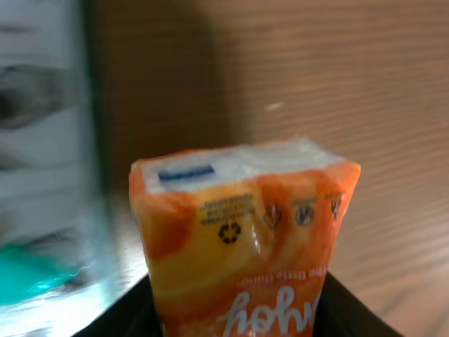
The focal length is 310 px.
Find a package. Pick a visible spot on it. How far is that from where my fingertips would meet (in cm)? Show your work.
Where the fingertips would meet: at (232, 277), depth: about 9.5 cm
Package: at (240, 206), depth: about 6.0 cm
Ahead = object depth - fingertip depth = 6.0 - 9.5 = -3.5 cm
Right of the fingertips: about 0.2 cm
Down from the fingertips: about -2.6 cm
Distance = sqrt(ahead^2 + right^2 + down^2) = sqrt((-3.5)^2 + 0.2^2 + (-2.6)^2) = 4.4 cm
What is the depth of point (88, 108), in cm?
11.5
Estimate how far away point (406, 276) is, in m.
0.191
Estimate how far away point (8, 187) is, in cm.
10.1
